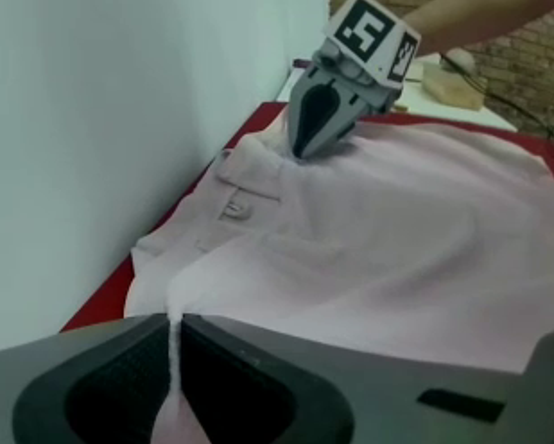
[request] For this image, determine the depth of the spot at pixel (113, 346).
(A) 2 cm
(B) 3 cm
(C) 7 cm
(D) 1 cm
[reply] (C)
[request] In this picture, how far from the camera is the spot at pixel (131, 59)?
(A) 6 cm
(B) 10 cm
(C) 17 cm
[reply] (C)
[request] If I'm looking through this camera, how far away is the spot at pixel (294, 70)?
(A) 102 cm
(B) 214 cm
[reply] (A)
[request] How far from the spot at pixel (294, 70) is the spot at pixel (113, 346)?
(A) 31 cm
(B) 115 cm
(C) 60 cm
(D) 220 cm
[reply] (B)
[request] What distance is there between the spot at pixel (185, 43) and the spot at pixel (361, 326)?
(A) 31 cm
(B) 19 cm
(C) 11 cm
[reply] (A)
